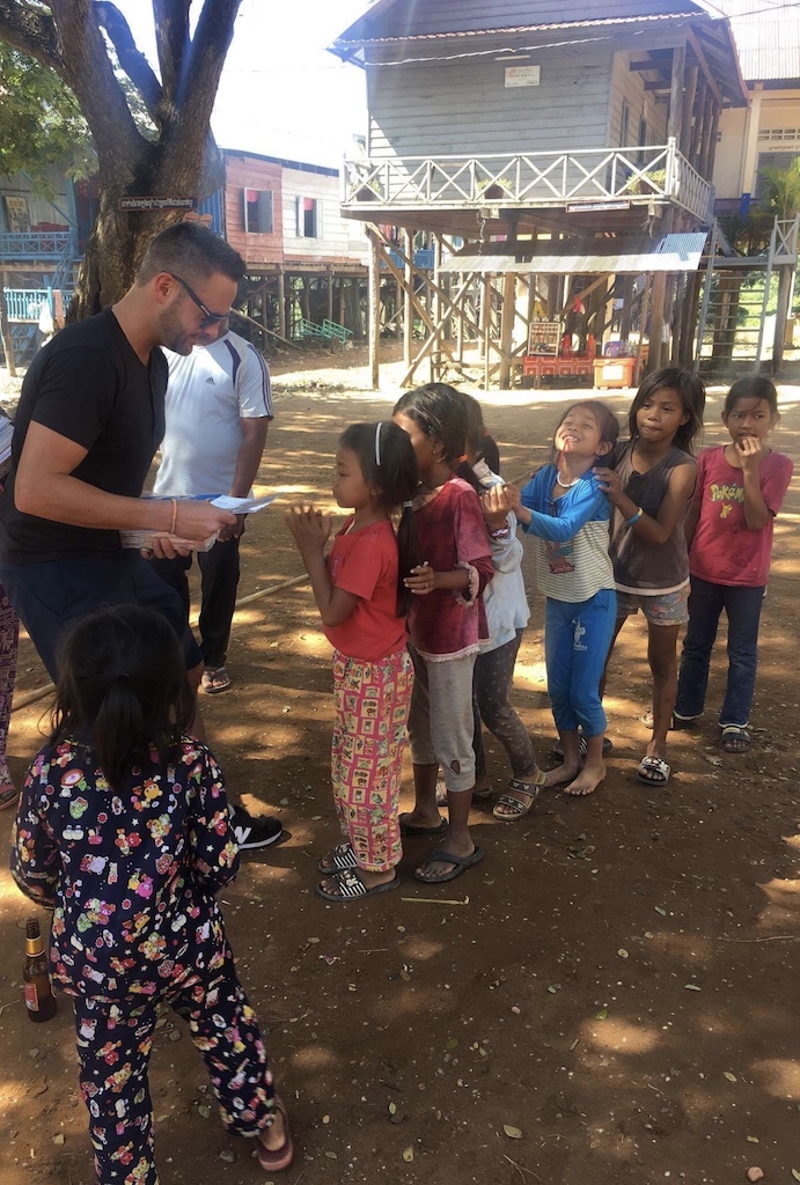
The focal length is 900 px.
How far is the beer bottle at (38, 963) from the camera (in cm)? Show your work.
Endpoints: (27, 920), (46, 1021)
Actual size ≈ 28.4 cm
Size in the image = √((46 - 27)² + (1021 - 920)²) = 103 px
Depth = focal length × actual size / size in the image = 900 × 28.4 / 103 = 248.2 cm
